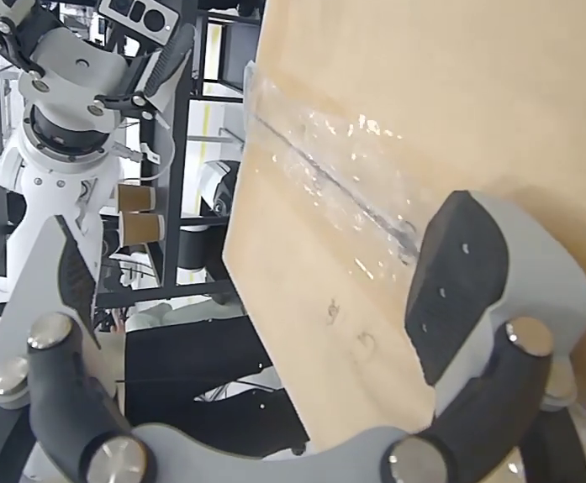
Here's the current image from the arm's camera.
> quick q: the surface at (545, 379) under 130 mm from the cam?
Yep.
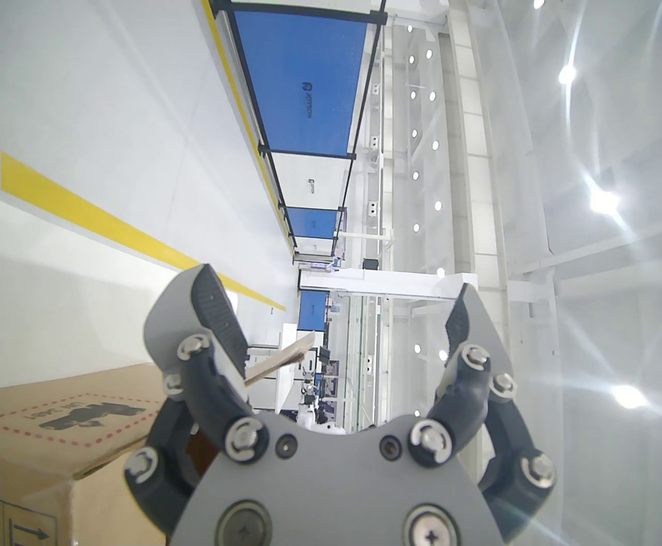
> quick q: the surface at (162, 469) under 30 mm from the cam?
Nope.
